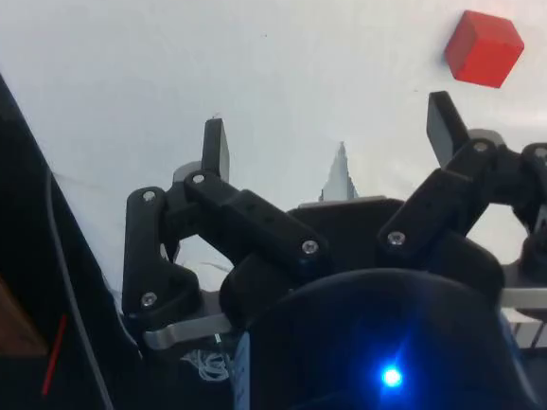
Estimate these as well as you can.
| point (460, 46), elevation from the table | 0.027 meters |
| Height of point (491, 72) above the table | 0.050 meters |
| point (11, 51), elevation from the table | 0.000 meters |
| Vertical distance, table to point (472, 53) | 0.050 meters |
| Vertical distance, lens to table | 0.524 meters |
